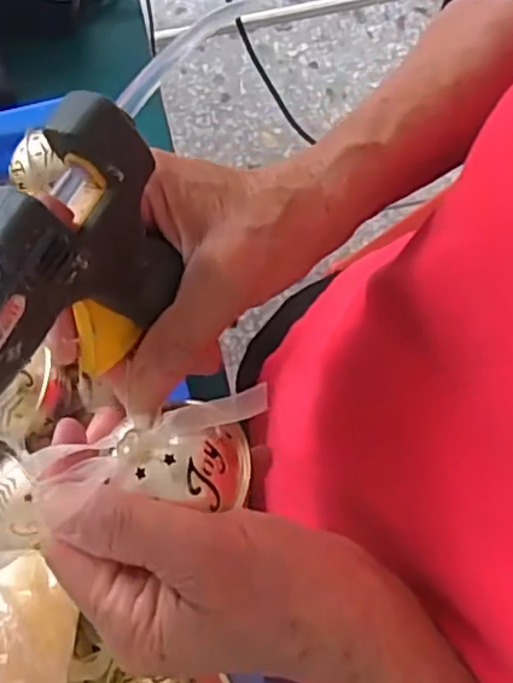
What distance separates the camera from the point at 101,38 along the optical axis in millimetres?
506

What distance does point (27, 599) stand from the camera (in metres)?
0.292

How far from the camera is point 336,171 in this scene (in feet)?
0.879

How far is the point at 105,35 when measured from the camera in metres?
0.507

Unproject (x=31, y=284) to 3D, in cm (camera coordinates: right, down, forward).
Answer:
(-6.3, -1.7, 19.0)

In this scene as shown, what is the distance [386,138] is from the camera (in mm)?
279

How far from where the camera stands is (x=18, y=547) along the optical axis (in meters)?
0.333

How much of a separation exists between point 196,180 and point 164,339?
0.058m

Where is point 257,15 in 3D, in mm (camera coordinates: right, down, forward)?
(-3, -654, 1352)

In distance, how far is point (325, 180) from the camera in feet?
0.873

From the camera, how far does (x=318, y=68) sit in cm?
134.8

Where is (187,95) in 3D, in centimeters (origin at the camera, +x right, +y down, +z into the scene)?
(-13.7, -47.8, 130.8)

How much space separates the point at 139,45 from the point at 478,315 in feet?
1.274

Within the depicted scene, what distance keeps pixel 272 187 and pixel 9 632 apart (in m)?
0.196

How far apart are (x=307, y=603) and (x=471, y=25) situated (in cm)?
23.6

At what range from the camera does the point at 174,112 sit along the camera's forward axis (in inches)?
51.29
